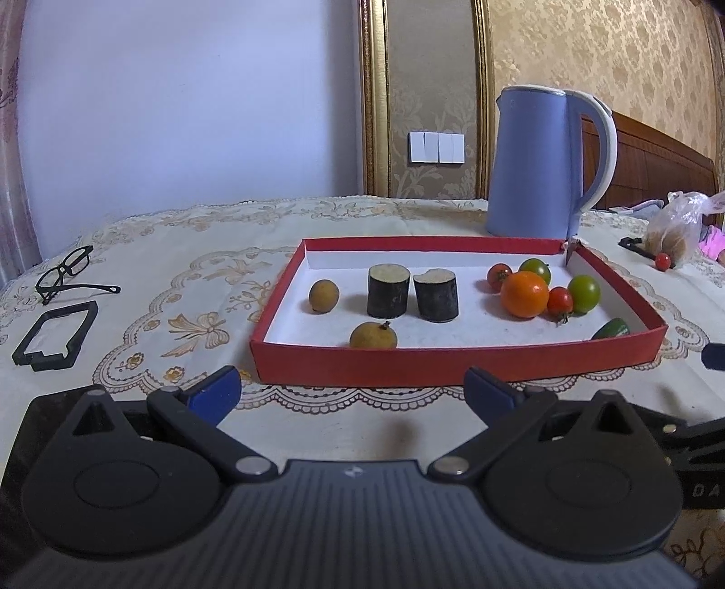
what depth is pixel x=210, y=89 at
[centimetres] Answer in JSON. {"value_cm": 79.3}
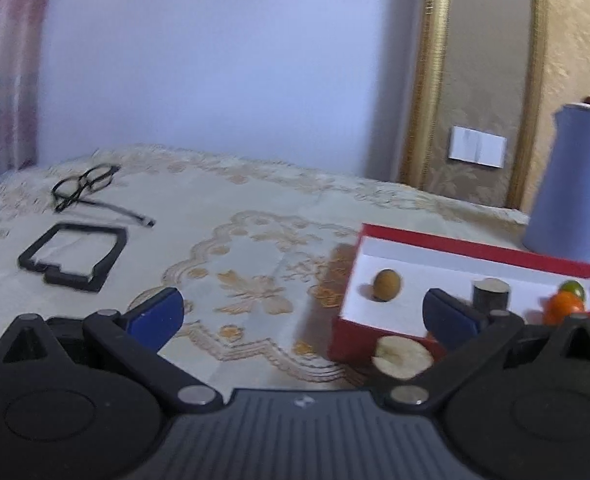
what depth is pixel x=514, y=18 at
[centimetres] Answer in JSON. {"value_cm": 74.3}
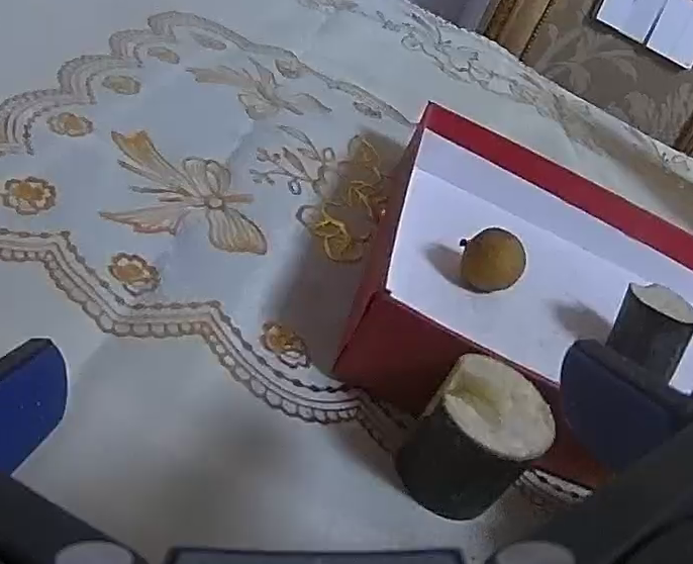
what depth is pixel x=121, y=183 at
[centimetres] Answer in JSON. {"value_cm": 25.6}
